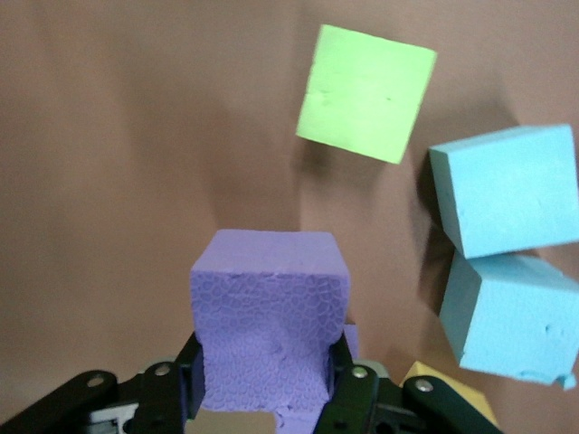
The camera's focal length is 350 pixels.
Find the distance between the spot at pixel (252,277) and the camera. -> The z-distance from the camera to the spot at pixel (252,277) is 125 millimetres.
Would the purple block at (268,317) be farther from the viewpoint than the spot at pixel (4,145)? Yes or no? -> no
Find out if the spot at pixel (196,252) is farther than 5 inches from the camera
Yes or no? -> yes
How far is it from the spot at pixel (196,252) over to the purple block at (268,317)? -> From the spot at pixel (196,252) to the purple block at (268,317) it is 177 millimetres.
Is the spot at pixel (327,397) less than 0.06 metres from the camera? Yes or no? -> no
